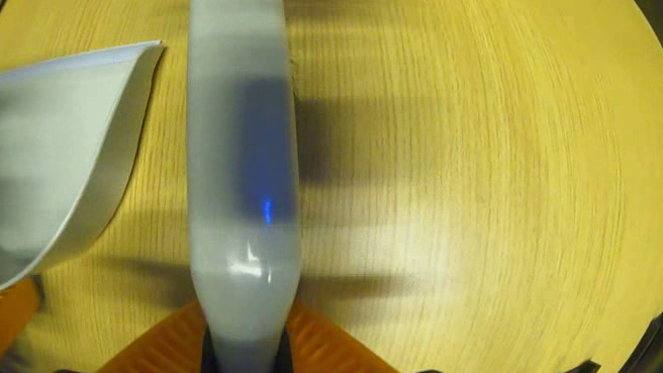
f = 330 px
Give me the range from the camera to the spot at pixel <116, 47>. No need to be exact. 14cm
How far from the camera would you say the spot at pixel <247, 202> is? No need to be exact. 9cm
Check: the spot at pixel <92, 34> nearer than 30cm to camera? yep
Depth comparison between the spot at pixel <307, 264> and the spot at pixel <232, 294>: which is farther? the spot at pixel <307, 264>
